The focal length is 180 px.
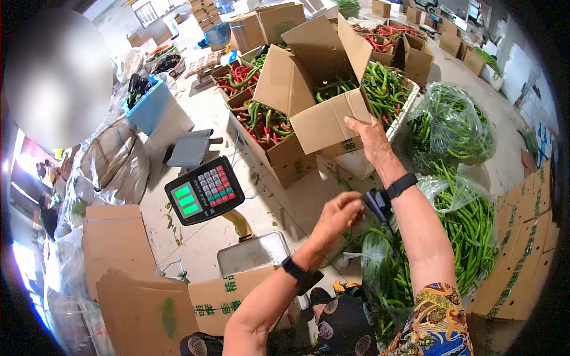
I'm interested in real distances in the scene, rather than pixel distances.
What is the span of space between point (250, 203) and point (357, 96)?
26.69 inches

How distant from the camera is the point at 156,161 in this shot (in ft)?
3.32

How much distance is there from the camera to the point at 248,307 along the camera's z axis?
24.8 cm

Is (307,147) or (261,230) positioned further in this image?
(261,230)

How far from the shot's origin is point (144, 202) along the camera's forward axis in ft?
3.19

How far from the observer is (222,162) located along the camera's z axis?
0.50 metres

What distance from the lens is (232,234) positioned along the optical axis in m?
0.80

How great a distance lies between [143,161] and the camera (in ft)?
3.27

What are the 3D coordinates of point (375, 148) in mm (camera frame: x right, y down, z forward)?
(173, -63, 317)

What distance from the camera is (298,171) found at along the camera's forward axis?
0.75 metres

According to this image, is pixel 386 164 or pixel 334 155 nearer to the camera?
pixel 386 164

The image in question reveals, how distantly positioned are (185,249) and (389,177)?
95.7 cm

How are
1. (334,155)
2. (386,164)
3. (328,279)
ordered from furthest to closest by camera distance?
(328,279) > (334,155) > (386,164)

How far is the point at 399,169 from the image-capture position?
0.935 feet

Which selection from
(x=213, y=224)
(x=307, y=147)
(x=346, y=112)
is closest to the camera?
(x=346, y=112)

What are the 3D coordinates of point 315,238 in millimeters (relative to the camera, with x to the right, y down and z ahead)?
(52, 100, 306)

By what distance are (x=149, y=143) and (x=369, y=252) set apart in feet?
4.64

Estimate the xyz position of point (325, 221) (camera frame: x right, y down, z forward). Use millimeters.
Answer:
(72, 73, 322)

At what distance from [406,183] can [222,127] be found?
3.552 ft

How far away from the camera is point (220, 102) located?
1.25 metres

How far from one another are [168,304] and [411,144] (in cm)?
132.8

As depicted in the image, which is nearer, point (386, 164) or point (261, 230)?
point (386, 164)

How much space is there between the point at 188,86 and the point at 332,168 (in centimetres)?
162.2
